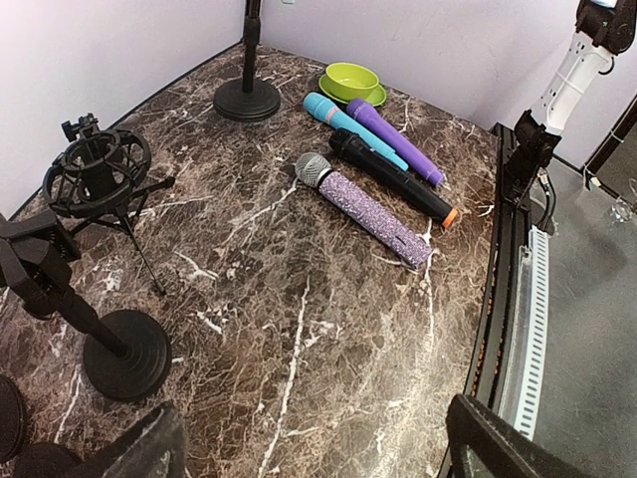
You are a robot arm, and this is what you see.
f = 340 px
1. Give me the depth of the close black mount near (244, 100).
Somewhere near 60.3 centimetres.
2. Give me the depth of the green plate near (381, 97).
Somewhere near 69.2 centimetres.
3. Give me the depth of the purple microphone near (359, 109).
Somewhere near 60.8 centimetres.
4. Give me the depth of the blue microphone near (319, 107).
Somewhere near 60.4 centimetres.
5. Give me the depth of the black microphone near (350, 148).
Somewhere near 54.2 centimetres.
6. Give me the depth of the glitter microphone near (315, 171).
Somewhere near 48.7 centimetres.
